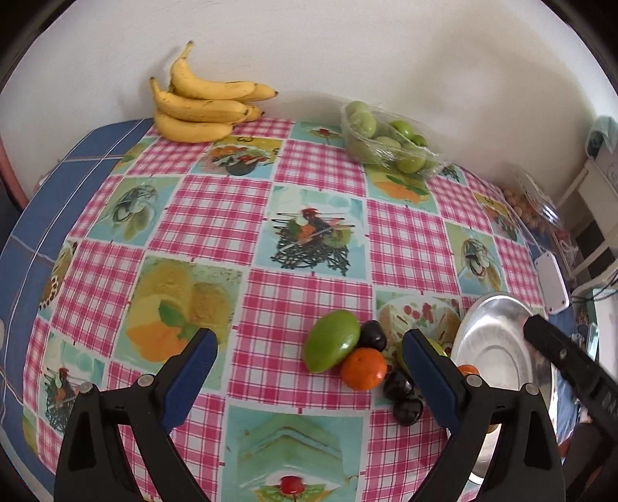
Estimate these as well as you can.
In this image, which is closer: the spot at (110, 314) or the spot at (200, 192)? the spot at (110, 314)
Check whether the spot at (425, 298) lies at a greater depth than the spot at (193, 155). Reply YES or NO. NO
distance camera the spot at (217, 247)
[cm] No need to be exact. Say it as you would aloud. twenty-four centimetres
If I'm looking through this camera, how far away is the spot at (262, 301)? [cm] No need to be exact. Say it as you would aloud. twenty-two centimetres
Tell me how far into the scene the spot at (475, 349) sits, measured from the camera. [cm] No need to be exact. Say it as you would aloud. twenty-one centimetres
